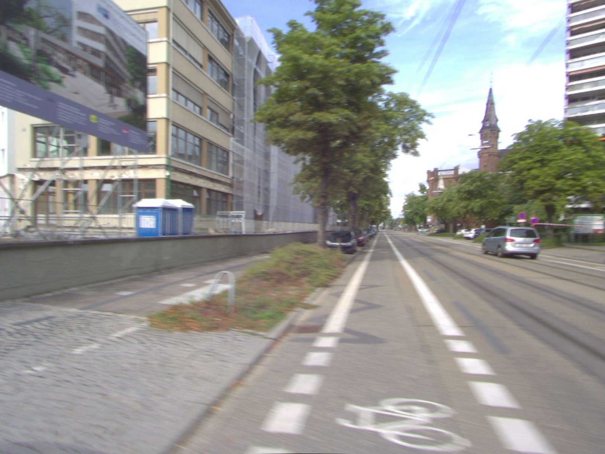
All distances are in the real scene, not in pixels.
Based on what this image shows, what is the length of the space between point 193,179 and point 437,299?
2614cm

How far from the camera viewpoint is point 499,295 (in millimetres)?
8693

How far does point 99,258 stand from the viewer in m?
8.52

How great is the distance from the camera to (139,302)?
7123 mm

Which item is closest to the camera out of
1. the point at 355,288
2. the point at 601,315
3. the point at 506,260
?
the point at 601,315

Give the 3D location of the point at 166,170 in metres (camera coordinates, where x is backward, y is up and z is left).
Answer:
(-27.00, 3.95, 9.93)

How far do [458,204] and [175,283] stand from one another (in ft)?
194

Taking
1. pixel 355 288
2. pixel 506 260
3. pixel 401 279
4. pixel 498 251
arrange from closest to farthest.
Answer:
pixel 355 288 < pixel 401 279 < pixel 506 260 < pixel 498 251

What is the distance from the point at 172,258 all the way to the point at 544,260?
760 inches

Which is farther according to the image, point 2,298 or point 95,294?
point 95,294

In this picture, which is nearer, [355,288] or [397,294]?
[397,294]

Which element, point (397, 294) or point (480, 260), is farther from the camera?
point (480, 260)

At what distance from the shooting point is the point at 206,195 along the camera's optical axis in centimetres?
3310

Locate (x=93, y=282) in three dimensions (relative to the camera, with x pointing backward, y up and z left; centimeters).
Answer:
(-835, -121, 474)

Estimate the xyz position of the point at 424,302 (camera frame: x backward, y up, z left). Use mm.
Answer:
(-7907, -1548, -2588)

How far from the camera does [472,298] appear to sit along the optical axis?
8337mm

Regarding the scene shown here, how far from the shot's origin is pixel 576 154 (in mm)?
29699

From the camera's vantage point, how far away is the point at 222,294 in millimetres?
8034

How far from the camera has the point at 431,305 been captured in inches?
302

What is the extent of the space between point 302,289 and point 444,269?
771 cm

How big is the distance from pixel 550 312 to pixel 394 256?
1421 centimetres

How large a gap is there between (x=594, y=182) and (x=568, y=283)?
930 inches

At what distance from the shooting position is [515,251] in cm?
1931
